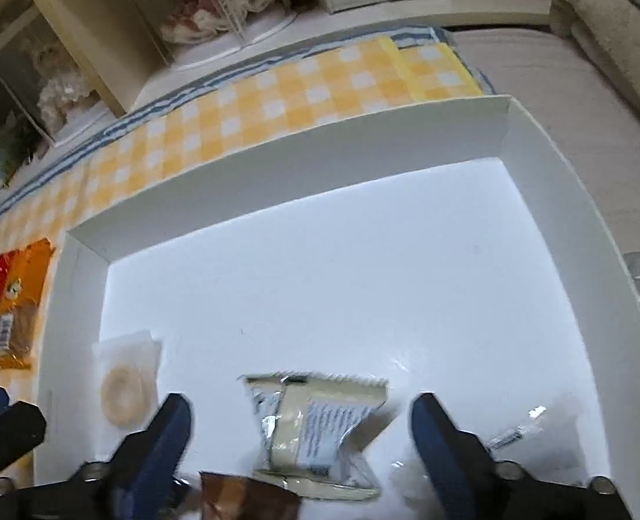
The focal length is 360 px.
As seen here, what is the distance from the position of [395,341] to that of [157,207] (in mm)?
165

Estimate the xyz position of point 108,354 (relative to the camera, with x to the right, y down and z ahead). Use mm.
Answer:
(-140, 59, 204)

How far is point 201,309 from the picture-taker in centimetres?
20.3

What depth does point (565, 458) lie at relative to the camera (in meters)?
0.10

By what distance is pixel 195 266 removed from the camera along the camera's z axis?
220mm

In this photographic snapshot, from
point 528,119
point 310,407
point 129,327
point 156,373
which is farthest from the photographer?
point 129,327

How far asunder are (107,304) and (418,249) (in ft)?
0.69

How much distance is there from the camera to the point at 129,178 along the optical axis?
0.927 feet

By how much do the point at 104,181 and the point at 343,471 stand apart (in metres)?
0.31

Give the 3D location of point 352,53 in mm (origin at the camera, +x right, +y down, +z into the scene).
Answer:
(30, -180, 276)

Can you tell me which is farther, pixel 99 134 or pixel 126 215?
pixel 99 134

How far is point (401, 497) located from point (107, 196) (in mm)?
318

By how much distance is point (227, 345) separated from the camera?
188 mm

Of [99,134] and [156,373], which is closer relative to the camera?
[156,373]

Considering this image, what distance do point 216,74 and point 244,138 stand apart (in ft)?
0.43

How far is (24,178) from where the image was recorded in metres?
0.40

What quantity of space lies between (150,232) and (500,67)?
0.34 meters

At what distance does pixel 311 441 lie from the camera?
0.413 ft

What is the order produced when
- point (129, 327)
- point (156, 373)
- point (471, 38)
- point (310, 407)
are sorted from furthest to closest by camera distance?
1. point (471, 38)
2. point (129, 327)
3. point (156, 373)
4. point (310, 407)

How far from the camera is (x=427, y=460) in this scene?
0.09m

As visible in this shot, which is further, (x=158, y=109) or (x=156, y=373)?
(x=158, y=109)

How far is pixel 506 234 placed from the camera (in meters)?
0.18

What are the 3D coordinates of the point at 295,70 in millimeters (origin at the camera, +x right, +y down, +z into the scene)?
(-19, -166, 283)
